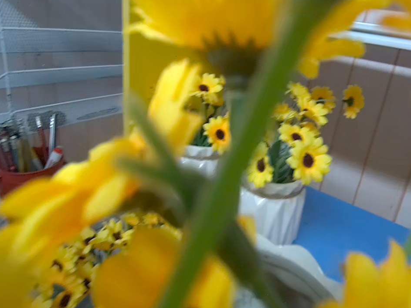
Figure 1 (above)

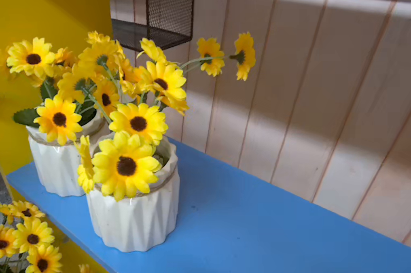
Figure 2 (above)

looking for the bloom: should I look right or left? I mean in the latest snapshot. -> left
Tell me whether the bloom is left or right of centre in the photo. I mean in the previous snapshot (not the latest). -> right
